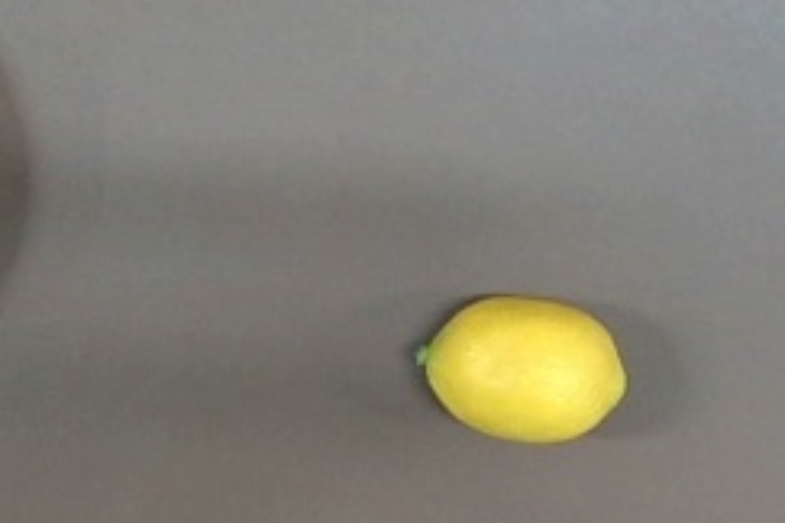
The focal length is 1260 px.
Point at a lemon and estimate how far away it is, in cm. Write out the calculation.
Location: (524, 372)
Endpoints: (421, 369), (625, 369)
Apparent span = 625 - 421 = 204 px
Physical span: about 9.0 cm
Depth = focal length * physical span / apparent span = 1260 * 9.0 / 204 = 55.6 cm
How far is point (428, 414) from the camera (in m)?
0.60
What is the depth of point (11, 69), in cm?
57.3
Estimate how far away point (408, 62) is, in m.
0.56
